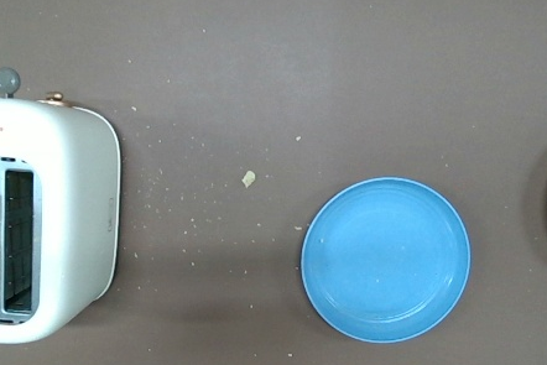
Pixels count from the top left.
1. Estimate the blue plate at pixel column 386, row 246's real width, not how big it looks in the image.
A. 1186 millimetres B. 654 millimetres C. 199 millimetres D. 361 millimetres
C
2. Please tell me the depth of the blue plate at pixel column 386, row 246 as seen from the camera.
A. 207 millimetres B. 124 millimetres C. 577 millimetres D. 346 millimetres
C
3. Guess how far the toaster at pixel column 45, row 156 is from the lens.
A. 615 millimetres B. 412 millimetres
B
